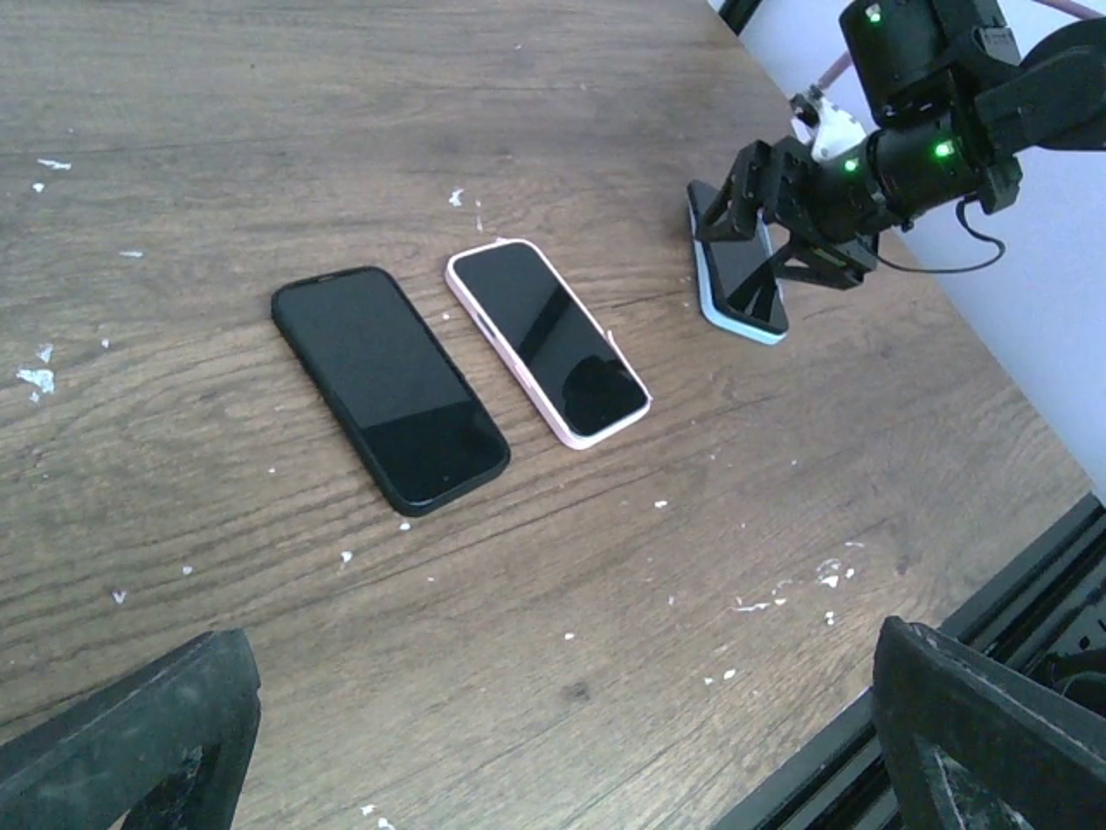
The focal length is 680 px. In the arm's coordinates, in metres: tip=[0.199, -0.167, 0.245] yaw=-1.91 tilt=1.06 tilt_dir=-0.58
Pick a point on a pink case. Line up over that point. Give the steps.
Pink case: pixel (562, 431)
Going straight down, the gripper lands at: (344, 794)
Gap right in the picture ≈ 0.096 m
Gap up in the picture ≈ 0.193 m
Picture right, in the arm's axes = (cos(yaw), sin(yaw)) = (cos(-1.91), sin(-1.91)) = (-0.333, -0.943)
Picture up, in the arm's axes = (-sin(yaw), cos(yaw)) = (0.943, -0.333)
Move = gap right * picture right + gap up * picture up = 0.096 * (-0.333, -0.943) + 0.193 * (0.943, -0.333) = (0.150, -0.155) m
Target = tip + move = (0.199, -0.167) + (0.150, -0.155) = (0.349, -0.322) m
Distance to move = sqrt(0.150^2 + (-0.155)^2) = 0.216 m
Already lined up (within 0.02 m)? 0.216 >= 0.02, so no
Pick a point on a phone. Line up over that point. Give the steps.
Phone: pixel (408, 410)
Going straight down, the gripper lands at: (344, 794)
Gap right in the picture ≈ 0.004 m
Gap up in the picture ≈ 0.184 m
Picture right, in the arm's axes = (cos(yaw), sin(yaw)) = (cos(-1.91), sin(-1.91)) = (-0.333, -0.943)
Picture up, in the arm's axes = (-sin(yaw), cos(yaw)) = (0.943, -0.333)
Move = gap right * picture right + gap up * picture up = 0.004 * (-0.333, -0.943) + 0.184 * (0.943, -0.333) = (0.172, -0.065) m
Target = tip + move = (0.199, -0.167) + (0.172, -0.065) = (0.371, -0.232) m
Distance to move = sqrt(0.172^2 + (-0.065)^2) = 0.184 m
Already lined up (within 0.02 m)? 0.184 >= 0.02, so no
